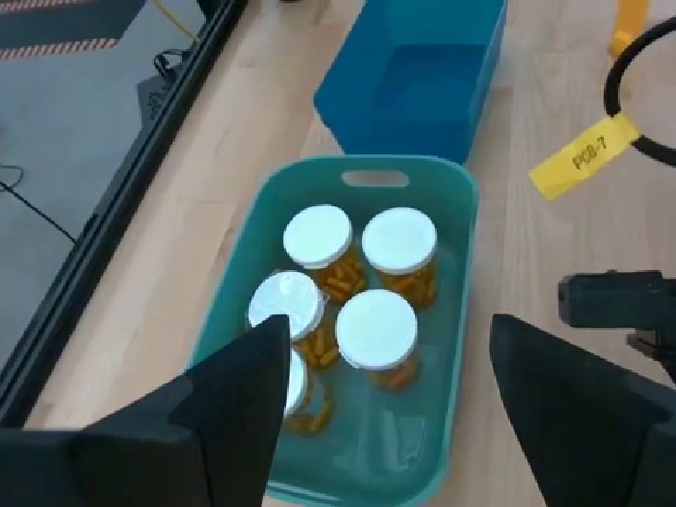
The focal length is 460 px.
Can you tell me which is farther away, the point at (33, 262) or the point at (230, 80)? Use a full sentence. Between the point at (33, 262) and the point at (230, 80), the object deeper in the scene is the point at (33, 262).
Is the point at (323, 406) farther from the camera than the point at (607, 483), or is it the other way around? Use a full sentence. Of the point at (323, 406) and the point at (607, 483), the camera is farther from the point at (323, 406).
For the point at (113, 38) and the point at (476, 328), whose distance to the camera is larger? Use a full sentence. Of the point at (113, 38) and the point at (476, 328), the more remote from the camera is the point at (113, 38).
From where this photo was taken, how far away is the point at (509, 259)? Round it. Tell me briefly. The point at (509, 259) appears at a camera distance of 13in.
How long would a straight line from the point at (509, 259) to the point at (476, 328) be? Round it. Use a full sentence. The distance from the point at (509, 259) to the point at (476, 328) is 2in.
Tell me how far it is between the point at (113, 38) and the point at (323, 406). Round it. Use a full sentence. The direct distance between the point at (113, 38) and the point at (323, 406) works out to 115in.
